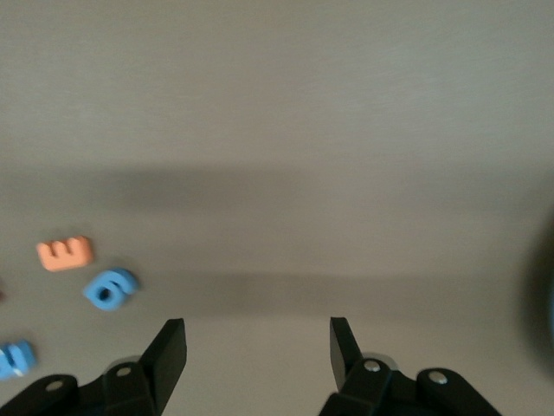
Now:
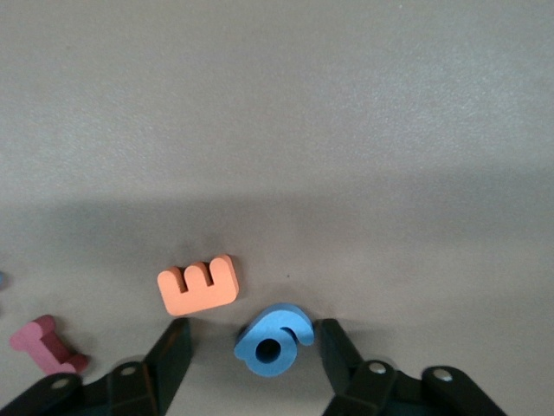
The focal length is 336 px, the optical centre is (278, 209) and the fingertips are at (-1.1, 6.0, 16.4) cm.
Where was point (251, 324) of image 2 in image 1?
[94, 278]
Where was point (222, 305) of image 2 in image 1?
[81, 266]
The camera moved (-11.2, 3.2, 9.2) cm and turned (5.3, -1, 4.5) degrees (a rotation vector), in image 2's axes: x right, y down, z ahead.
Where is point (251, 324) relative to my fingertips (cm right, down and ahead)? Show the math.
In image 1: (94, 278)
Lens distortion: small
With the camera's turn undone = (94, 278) rotated by (-5.3, 1, -4.5) degrees = (104, 325)
Disparity in x = 104 - 251 = -147 px
Pixels from centre = 104 - 278 = -174 px
Depth = (focal length × move right - pixels from centre × move ahead) / disparity = (336 × (-11.2) - (-174) × 9.2) / (-147) = (-3763.2 - (-1600.8)) / (-147) = -2162.4 / (-147) = 14.7 cm
Right of the camera = (x - centre x) × depth / focal length = (251 - 278) × 14.7 / 336 = -1.2 cm
Down from the camera = (y - centre y) × depth / focal length = (324 - 209) × 14.7 / 336 = 5.0 cm
Offset = (right, down, depth) - fingertips = (-1.2, 5.0, 14.7) - (-1.1, 6.0, 16.4) = (-0.1, -1.0, -1.7) cm
Would the fingertips close on that exact spot? maybe
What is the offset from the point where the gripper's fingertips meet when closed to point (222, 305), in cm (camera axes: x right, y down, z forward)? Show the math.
In image 1: (81, 266)
Lens distortion: small
With the camera's turn undone = (81, 266) rotated by (-5.3, 1, -4.5) degrees = (91, 313)
Disparity in x = 91 - 222 = -131 px
Pixels from centre = 91 - 278 = -187 px
Depth = (focal length × move right - pixels from centre × move ahead) / disparity = (336 × (-11.2) - (-187) × 9.2) / (-131) = (-3763.2 - (-1720.4)) / (-131) = -2042.8 / (-131) = 15.6 cm
Right of the camera = (x - centre x) × depth / focal length = (222 - 278) × 15.6 / 336 = -2.6 cm
Down from the camera = (y - centre y) × depth / focal length = (305 - 209) × 15.6 / 336 = 4.5 cm
Offset = (right, down, depth) - fingertips = (-2.6, 4.5, 15.6) - (-1.1, 6.0, 16.4) = (-1.5, -1.5, -0.8) cm
Would the fingertips close on that exact spot? maybe
